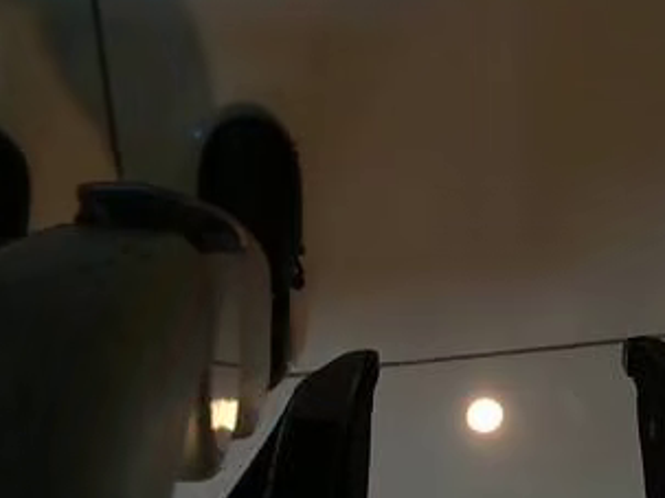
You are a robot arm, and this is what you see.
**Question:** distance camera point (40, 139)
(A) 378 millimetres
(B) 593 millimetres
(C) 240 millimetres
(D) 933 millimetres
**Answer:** (B) 593 millimetres

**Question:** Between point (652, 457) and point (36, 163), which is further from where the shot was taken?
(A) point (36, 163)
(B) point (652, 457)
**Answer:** (A) point (36, 163)

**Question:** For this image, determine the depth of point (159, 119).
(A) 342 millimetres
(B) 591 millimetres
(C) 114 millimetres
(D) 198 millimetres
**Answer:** (B) 591 millimetres

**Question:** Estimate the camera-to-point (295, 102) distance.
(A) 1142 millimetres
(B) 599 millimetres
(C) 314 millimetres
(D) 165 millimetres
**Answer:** (B) 599 millimetres

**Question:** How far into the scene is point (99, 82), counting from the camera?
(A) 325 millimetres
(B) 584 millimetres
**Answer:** (B) 584 millimetres

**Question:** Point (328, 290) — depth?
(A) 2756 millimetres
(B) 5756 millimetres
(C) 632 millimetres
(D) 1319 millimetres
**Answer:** (C) 632 millimetres

